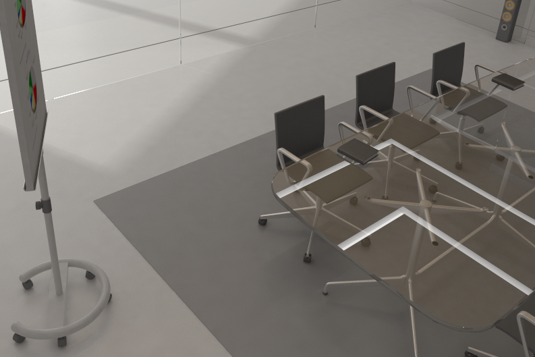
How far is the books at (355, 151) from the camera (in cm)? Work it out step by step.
Edge pixels: (341, 144), (372, 159)
Actual size ≈ 19.6 cm
Size in pixels = √((372 − 341)² + (159 − 144)²) = 34 px
Focal length ≈ 600 px
Depth = focal length × actual size / size in pixels = 600 × 19.6 / 34 = 345.9 cm
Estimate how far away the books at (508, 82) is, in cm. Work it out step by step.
Edge pixels: (494, 76), (521, 86)
Actual size ≈ 21.4 cm
Size in pixels = √((521 − 494)² + (86 − 76)²) = 29 px
Depth = focal length × actual size / size in pixels = 600 × 21.4 / 29 = 442.8 cm
